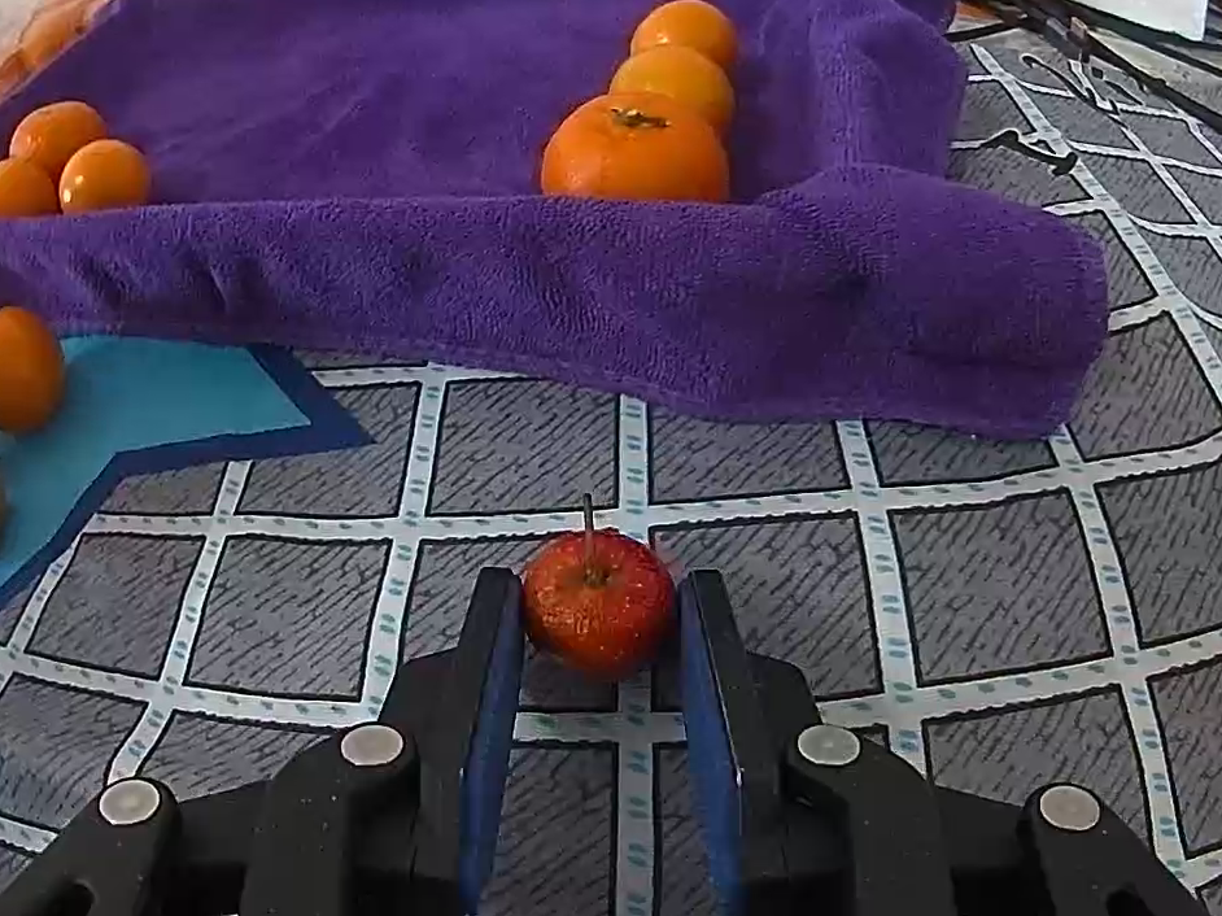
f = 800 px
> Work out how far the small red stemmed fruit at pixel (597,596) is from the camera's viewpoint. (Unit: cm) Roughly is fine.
It's roughly 11 cm from the lens.
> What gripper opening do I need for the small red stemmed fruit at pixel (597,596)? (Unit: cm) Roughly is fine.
Around 2 cm, I'd say.
